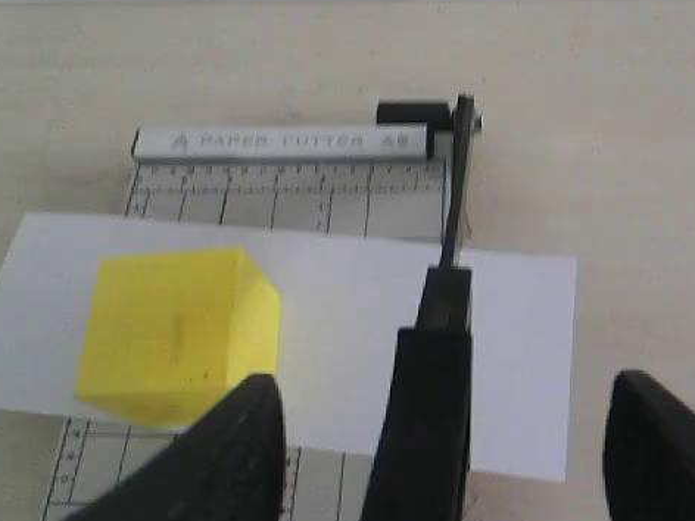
Which way should I jog the tool to line it up with the yellow cube at pixel 183,325, left or right?
Answer:
left
Would the gripper have to move left or right to meet the paper at pixel 351,290?
Answer:
left
How far does the TCP still need to travel forward to reach the level of the yellow cube at pixel 183,325?
Answer:
15.8 cm
Distance from the jaw tips to the paper at pixel 351,290 along the approach axis?
Answer:
22.4 cm
